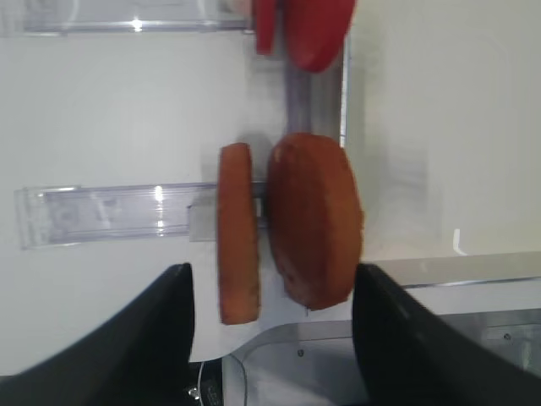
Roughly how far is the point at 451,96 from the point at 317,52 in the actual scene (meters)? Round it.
0.12 m.
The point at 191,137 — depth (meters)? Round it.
0.26 m.
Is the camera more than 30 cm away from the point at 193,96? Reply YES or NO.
NO.
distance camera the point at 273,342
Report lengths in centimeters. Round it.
52 cm.
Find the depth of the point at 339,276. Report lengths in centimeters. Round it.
18 cm.
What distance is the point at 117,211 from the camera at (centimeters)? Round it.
27 cm.
